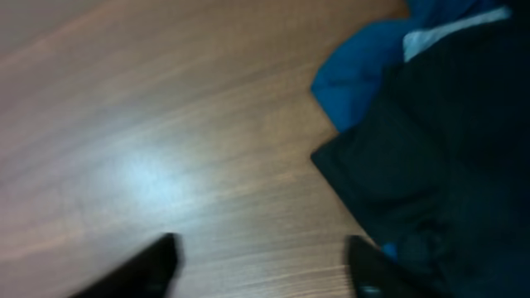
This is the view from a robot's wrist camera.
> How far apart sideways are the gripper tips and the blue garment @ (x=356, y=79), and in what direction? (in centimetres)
The left/right gap between the gripper fingers and the blue garment @ (x=356, y=79) measures 11.5 centimetres right.
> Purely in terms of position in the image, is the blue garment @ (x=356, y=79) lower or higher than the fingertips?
In the image, the blue garment @ (x=356, y=79) appears higher than the fingertips.
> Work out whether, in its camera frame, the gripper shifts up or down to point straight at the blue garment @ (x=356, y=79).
Pointing the TCP at the blue garment @ (x=356, y=79) means moving it in the image up.
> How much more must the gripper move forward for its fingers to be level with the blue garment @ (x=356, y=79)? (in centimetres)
Moving straight along its axis, the tool tip reaches the level of the blue garment @ (x=356, y=79) after 26.8 centimetres.
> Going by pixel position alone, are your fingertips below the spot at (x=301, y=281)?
No.
